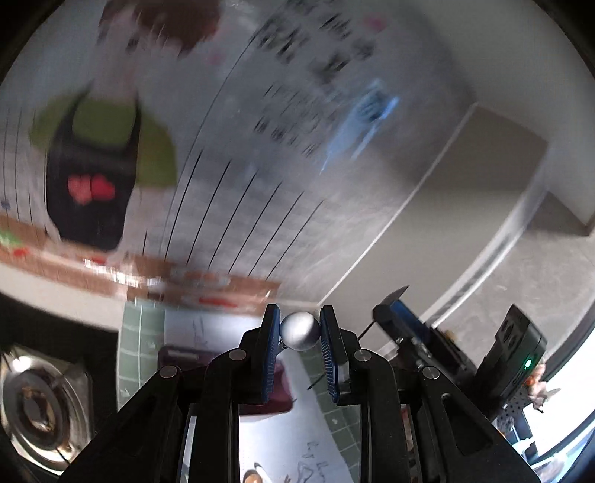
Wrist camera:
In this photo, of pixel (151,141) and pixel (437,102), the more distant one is pixel (437,102).
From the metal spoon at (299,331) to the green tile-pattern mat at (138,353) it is 34.9 centimeters.
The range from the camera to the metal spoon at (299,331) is 11.4 centimeters.
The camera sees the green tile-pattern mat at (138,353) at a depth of 28.9 centimeters.
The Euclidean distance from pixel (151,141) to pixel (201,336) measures 35.4 centimeters.
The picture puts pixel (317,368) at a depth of 49.0 centimeters.
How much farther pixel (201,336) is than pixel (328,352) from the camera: 30.8 centimeters.
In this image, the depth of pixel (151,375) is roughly 27.7 centimeters.
